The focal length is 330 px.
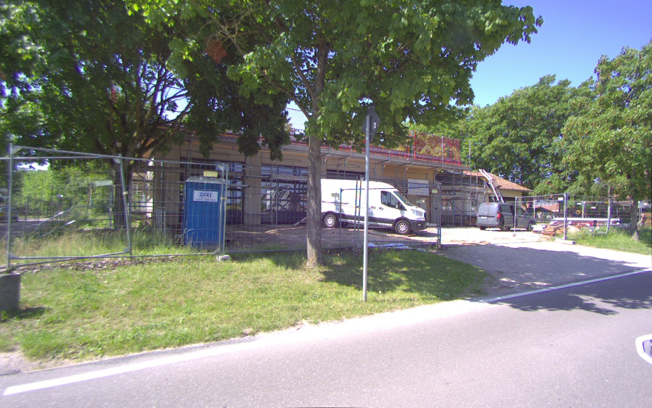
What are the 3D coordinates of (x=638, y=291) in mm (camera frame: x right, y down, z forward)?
(5714, 1503, 6159)

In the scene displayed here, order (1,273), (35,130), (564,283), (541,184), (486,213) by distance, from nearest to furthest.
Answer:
(1,273) → (564,283) → (35,130) → (486,213) → (541,184)

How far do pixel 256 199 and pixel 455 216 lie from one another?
18.6 meters

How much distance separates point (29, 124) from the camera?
32.5ft

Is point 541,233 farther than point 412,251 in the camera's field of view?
Yes

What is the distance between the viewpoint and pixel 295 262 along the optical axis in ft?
23.0

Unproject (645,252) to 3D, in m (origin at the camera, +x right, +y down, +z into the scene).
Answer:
(11.01, 1.55, 11.63)

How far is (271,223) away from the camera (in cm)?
2031

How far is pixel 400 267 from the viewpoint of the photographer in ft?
24.1

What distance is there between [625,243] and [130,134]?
19.2 m

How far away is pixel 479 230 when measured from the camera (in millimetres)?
19406

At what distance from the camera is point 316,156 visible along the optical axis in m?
7.03

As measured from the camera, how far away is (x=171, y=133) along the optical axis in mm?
12419

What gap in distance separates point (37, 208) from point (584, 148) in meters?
26.1

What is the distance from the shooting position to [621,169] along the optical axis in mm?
15939

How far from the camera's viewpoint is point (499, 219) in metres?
21.3

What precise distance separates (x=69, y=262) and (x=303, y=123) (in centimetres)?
484

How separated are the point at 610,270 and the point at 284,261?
806cm

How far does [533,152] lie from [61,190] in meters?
85.7

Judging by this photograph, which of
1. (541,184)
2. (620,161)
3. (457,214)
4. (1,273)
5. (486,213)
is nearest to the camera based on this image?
(1,273)

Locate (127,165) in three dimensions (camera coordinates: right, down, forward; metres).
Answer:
(-6.81, -1.33, 11.34)

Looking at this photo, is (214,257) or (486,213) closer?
(214,257)

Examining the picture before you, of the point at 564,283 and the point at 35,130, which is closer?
the point at 564,283
